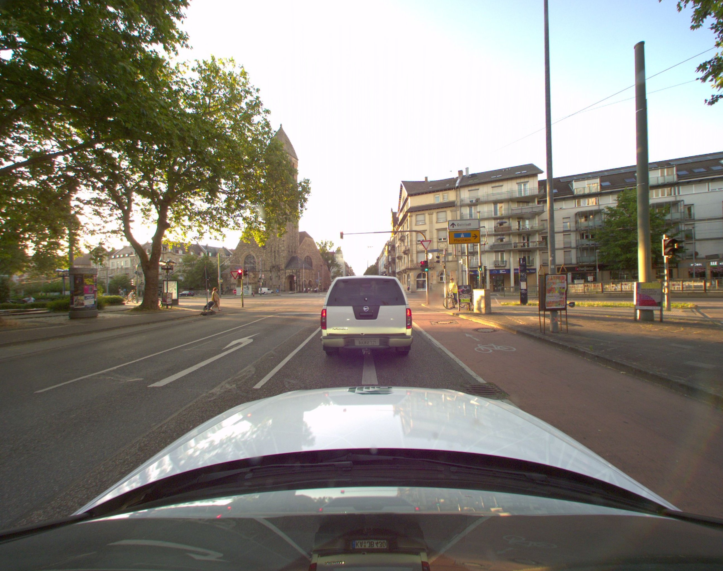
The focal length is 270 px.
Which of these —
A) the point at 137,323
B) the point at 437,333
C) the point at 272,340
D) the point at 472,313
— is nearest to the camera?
the point at 272,340

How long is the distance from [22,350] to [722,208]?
67.8m

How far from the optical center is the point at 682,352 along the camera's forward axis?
4.88 m

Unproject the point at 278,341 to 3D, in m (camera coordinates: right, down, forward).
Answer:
(-2.41, 1.56, 7.39)

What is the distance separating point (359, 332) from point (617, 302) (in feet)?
60.6

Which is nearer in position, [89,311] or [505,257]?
[89,311]

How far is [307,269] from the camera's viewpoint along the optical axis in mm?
78089

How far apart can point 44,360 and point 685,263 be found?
63206 mm

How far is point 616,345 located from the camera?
5.45 metres

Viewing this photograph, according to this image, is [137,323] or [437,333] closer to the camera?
[437,333]

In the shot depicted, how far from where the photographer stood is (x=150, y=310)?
19.0 m

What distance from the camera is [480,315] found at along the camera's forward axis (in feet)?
35.0

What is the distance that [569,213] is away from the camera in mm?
44836

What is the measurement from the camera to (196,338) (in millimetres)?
8741

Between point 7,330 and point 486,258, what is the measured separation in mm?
50164

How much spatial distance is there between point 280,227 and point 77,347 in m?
14.5

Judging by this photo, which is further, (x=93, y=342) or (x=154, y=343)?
(x=93, y=342)

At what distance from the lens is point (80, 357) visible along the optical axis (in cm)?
671

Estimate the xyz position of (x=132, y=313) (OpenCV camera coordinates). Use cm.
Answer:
(-1548, 193, 1788)

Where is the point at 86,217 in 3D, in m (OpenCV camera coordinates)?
(-22.06, -5.18, 21.31)

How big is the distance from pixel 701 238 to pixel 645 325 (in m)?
50.5

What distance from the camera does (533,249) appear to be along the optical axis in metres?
45.8

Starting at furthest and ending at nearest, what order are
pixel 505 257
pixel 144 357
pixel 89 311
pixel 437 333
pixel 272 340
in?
pixel 505 257 > pixel 89 311 > pixel 437 333 > pixel 272 340 > pixel 144 357
